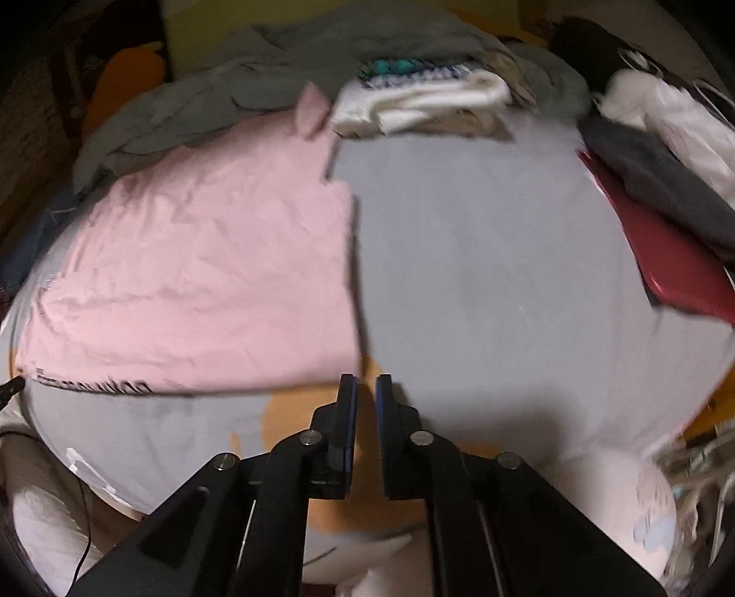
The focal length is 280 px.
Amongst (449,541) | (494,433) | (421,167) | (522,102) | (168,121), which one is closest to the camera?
(449,541)

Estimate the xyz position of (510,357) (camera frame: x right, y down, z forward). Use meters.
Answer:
(0.072, 0.024, 0.127)

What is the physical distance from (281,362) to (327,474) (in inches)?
2.98

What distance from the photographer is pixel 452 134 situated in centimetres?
26.6

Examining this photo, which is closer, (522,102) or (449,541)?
(449,541)

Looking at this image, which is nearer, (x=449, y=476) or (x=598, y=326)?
(x=449, y=476)

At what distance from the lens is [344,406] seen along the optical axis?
0.097 metres

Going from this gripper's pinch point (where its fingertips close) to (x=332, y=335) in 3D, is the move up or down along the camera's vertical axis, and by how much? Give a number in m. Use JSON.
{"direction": "up", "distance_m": 0.024}

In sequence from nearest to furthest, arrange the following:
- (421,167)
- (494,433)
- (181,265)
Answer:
(494,433) → (181,265) → (421,167)

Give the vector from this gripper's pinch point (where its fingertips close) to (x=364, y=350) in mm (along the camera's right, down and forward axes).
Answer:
(-2, -16, 12)

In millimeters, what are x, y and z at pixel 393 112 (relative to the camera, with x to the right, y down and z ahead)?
(30, -217, 255)

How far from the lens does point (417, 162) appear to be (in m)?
0.232

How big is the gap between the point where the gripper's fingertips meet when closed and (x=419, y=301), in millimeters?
55

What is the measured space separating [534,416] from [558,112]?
1.714ft

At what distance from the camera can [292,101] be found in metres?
0.447

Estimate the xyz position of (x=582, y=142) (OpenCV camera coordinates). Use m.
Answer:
(0.285, -0.221, 0.240)

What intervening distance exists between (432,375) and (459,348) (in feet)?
0.065

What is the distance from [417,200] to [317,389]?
151mm

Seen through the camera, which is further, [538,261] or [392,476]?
[538,261]

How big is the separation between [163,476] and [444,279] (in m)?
0.212

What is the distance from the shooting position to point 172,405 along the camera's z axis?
135 millimetres

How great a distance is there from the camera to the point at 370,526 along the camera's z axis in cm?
9.6

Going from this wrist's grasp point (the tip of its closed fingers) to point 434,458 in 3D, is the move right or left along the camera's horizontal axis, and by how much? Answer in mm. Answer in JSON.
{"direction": "right", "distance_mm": 18}

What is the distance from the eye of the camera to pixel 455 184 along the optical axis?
20.5 cm

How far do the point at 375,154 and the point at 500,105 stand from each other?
0.480ft

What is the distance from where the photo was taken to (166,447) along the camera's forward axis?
0.125 m

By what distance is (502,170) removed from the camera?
210 mm
